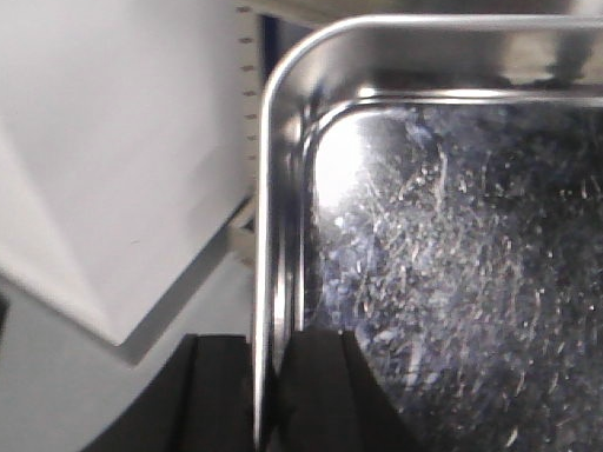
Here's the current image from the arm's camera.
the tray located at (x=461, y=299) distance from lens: 15.6 cm.
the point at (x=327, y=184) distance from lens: 16.0 cm.
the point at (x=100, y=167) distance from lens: 77.5 cm.
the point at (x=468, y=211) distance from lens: 16.1 cm.
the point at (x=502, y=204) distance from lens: 16.3 cm.
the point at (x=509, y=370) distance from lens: 15.4 cm.
